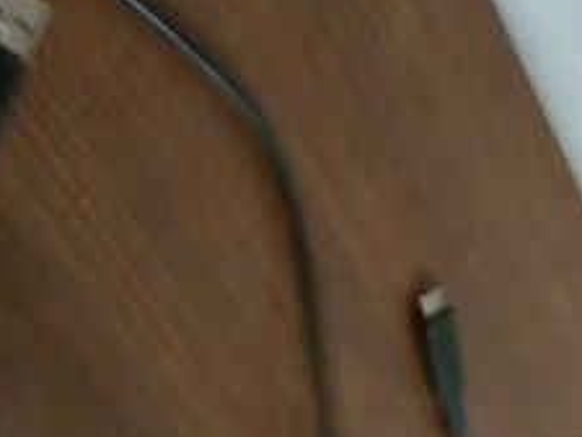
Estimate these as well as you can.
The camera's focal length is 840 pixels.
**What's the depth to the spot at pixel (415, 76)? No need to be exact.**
around 23 cm

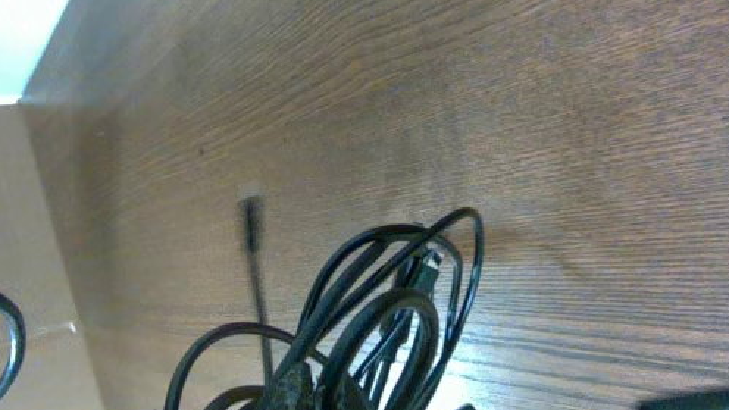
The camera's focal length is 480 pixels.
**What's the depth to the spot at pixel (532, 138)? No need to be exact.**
around 21 cm

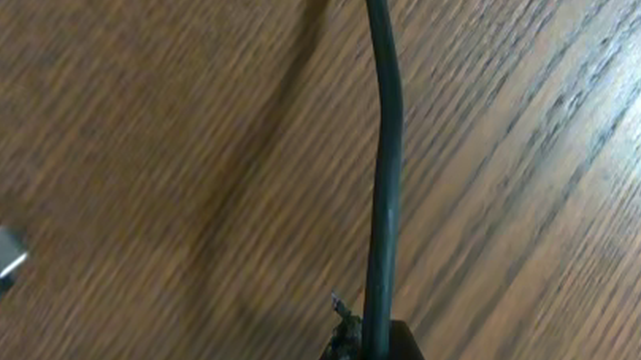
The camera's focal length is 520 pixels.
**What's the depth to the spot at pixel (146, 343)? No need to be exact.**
around 11 cm

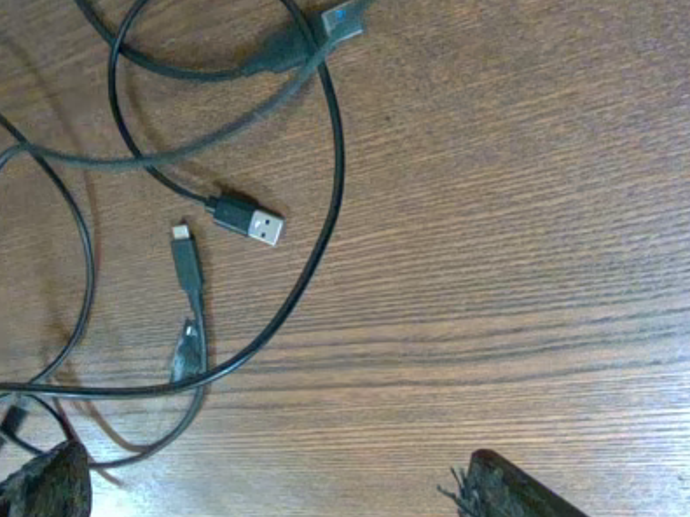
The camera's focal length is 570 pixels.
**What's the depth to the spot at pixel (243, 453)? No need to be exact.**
around 28 cm

